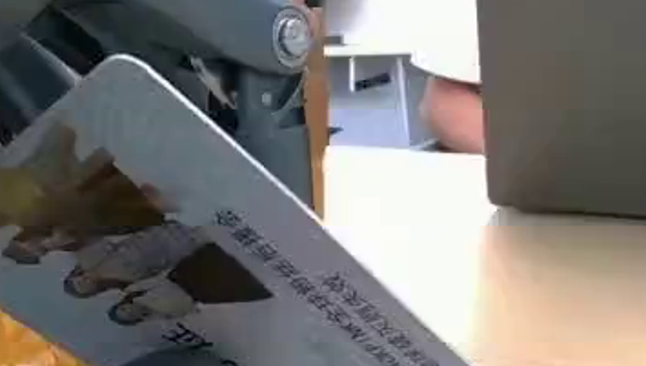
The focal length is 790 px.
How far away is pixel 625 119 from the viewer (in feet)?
1.252

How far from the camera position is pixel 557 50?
379 millimetres

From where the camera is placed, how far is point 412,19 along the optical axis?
2.673 m

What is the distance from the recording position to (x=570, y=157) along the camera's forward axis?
402 mm

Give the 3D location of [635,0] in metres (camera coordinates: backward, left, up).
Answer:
(-0.356, -0.132, 0.075)

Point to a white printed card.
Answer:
(206, 286)

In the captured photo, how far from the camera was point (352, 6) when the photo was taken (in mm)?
2761

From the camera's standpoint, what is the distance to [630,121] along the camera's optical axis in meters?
0.381

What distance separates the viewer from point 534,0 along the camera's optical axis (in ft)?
1.219

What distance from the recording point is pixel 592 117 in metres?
0.387
